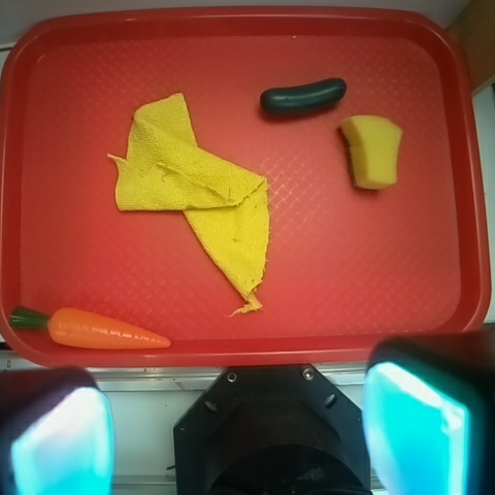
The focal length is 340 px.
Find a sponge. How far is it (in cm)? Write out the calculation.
Pixel: (375, 150)
Edge pixels: (371, 116), (371, 189)
Apparent span = 189 − 116 = 73 px
Physical span ≈ 5.8 cm
Depth = focal length × physical span / apparent span = 340 × 5.8 / 73 = 27.0 cm
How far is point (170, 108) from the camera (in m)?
0.285
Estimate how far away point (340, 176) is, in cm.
28.8
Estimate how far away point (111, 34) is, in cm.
28.9
